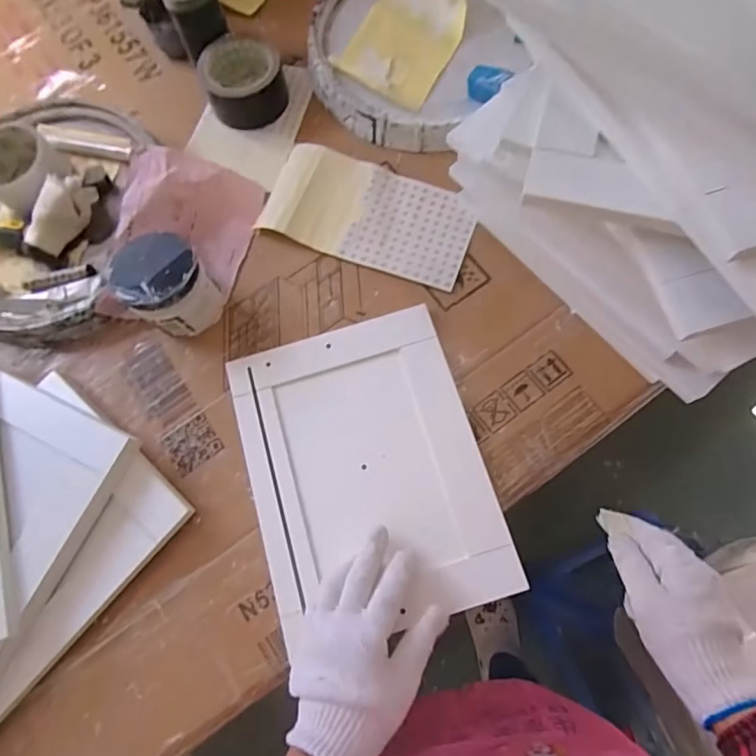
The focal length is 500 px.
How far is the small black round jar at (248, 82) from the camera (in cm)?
60.0
